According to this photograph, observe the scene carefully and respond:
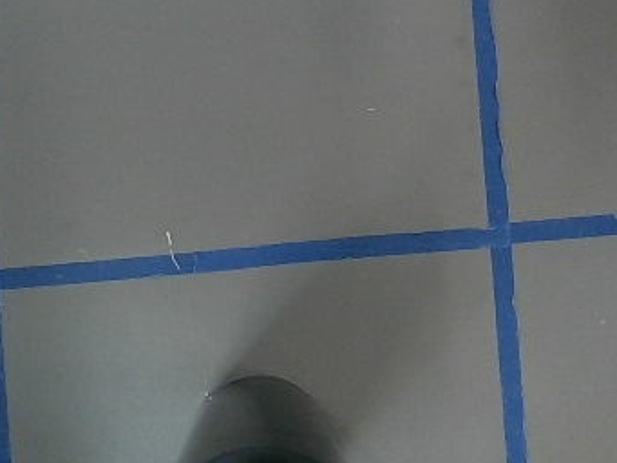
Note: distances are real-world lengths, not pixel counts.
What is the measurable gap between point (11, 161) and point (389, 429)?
21.8 cm

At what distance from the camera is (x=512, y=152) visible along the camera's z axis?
40.1 cm

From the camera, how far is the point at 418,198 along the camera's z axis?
398 millimetres

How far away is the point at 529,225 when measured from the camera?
401 mm

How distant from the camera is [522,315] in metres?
0.401

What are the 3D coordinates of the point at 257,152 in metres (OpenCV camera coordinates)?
(-0.024, -0.037, 0.393)

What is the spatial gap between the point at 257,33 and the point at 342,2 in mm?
43

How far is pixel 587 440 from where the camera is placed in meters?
0.403

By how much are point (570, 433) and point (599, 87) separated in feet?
0.535

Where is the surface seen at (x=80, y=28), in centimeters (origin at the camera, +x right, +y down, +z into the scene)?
(-10.7, -9.6, 38.8)

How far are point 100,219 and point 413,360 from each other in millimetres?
162

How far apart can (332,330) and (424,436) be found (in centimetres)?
6.6

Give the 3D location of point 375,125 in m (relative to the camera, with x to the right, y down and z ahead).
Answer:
(0.031, -0.050, 0.397)

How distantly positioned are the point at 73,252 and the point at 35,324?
0.039 m

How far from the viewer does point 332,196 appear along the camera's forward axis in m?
0.395

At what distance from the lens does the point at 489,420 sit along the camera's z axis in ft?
1.312

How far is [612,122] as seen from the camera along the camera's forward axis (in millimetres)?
403

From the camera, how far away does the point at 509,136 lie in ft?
1.314
